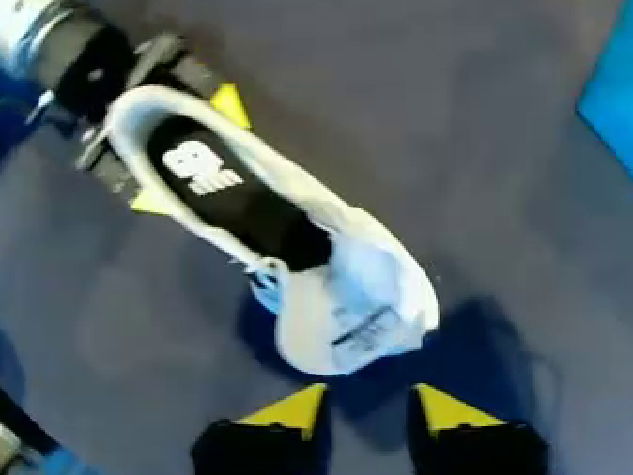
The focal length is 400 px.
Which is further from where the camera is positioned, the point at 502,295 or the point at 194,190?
the point at 502,295

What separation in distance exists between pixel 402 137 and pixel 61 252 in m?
0.348

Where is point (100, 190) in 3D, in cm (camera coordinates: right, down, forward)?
(-20.6, -4.4, 33.4)

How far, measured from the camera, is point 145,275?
1.112 ft

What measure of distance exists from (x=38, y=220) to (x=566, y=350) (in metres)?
0.579

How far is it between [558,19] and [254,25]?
33.9cm

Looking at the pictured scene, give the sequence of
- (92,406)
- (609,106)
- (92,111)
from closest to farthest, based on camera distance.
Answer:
(92,111) → (609,106) → (92,406)

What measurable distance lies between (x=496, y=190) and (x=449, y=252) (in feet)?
0.254

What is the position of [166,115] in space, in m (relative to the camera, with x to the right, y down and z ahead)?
(-0.121, -0.095, 0.286)

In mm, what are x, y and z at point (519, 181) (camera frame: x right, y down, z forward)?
(198, -57, 349)

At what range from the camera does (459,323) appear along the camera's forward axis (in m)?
0.353

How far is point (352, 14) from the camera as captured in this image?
33.5cm

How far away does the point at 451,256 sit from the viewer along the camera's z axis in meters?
0.350

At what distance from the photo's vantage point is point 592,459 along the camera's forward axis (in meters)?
0.373

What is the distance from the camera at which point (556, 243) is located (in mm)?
354

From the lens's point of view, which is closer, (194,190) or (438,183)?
(194,190)

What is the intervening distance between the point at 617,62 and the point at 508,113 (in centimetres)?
15.3

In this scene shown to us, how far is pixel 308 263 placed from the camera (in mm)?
336

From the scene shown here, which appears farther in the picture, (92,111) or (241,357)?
(241,357)

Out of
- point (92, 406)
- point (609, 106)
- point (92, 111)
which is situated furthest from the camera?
point (92, 406)

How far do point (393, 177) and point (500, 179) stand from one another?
0.355 feet

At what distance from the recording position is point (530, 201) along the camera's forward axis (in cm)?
35.1

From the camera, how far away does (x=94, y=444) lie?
1.123ft
